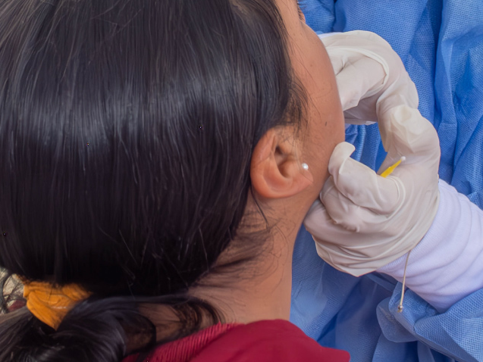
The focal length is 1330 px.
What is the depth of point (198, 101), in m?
0.670
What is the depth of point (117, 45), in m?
0.659
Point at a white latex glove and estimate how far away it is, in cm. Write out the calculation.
Position in the image: (377, 201)
Endpoints: (334, 266), (427, 120)
Apparent size = sqrt((427 - 334)^2 + (266 - 120)^2) = 173 px
Real size: about 10.5 cm
Depth = focal length * real size / apparent size = 1330 * 10.5 / 173 = 80.7 cm
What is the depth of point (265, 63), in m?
0.705
